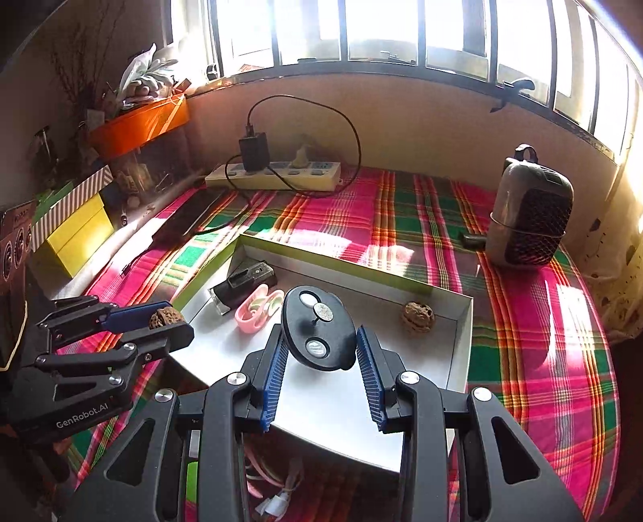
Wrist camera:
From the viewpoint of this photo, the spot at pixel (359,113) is 15.6 in away.
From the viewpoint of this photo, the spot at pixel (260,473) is 4.5 in away.
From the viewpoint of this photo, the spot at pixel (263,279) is 9.2 in away.
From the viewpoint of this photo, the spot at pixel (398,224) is 12.6 in away.
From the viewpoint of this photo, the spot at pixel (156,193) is 18.0 in away.
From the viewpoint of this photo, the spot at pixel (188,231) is 12.4 in away.
